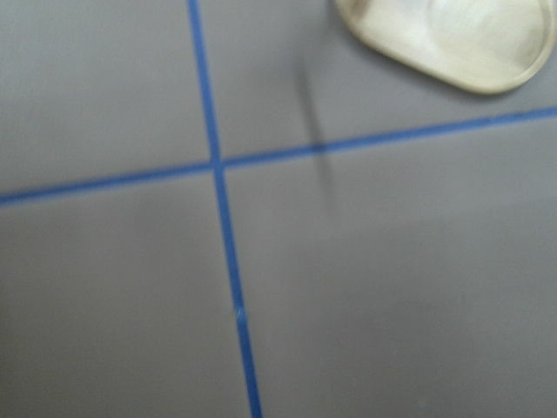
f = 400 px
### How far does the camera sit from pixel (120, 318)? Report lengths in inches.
14.1

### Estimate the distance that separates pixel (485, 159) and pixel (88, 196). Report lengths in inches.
14.6

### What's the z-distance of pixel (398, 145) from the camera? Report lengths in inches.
15.1

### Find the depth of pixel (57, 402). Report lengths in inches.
13.8

